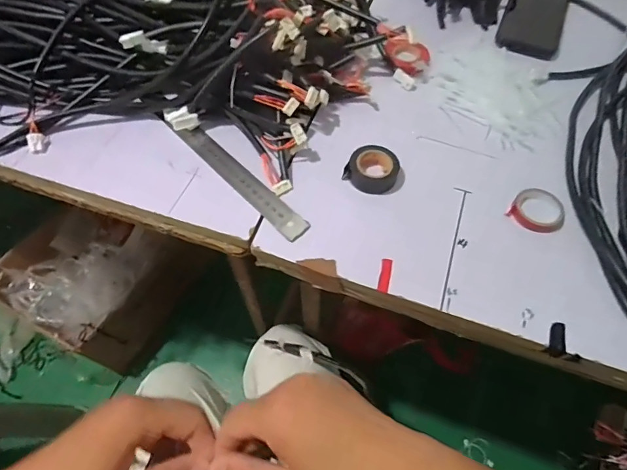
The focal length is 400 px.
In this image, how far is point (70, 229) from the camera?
100.1cm

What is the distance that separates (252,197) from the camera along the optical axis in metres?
0.40

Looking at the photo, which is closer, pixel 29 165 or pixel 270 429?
pixel 270 429

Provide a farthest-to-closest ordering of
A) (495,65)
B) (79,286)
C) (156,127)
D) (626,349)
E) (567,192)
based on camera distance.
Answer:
(79,286)
(495,65)
(156,127)
(567,192)
(626,349)

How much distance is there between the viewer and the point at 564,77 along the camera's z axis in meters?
0.48

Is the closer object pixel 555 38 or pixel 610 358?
pixel 610 358

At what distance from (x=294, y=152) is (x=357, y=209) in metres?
0.10

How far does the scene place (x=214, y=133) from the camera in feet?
1.49

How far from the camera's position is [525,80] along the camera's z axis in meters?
0.49

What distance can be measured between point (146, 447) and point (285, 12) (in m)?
0.37

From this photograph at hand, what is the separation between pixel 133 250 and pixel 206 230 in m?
0.62

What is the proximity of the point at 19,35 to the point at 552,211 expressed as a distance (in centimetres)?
63.0

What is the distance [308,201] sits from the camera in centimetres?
47.7

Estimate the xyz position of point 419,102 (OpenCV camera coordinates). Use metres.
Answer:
(0.127, -0.159, 0.474)

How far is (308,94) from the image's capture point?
40.9 centimetres

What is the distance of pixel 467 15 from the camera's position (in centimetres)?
56.3

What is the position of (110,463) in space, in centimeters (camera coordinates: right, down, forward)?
(-10.9, 12.3, 21.4)

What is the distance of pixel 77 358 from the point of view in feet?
3.55

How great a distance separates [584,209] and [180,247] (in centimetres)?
87.3

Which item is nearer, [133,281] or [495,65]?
[495,65]

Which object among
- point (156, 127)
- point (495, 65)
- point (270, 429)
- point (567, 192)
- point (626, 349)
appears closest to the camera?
point (270, 429)

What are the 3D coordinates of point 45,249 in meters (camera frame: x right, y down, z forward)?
(-0.661, 0.035, 0.976)

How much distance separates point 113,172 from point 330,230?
251 millimetres
